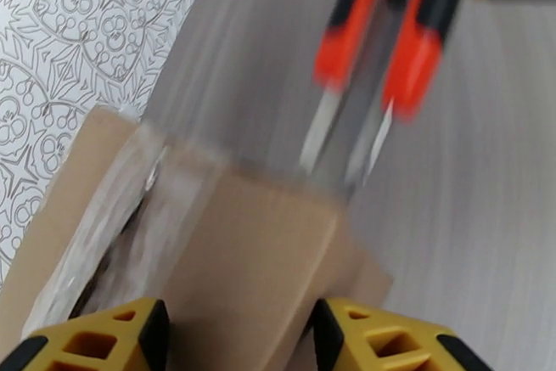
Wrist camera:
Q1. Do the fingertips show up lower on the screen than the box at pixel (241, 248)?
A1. Yes

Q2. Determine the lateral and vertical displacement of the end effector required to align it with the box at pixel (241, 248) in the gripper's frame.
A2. Left 0.001 metres, up 0.019 metres

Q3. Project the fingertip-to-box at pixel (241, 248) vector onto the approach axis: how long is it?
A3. 0.010 metres

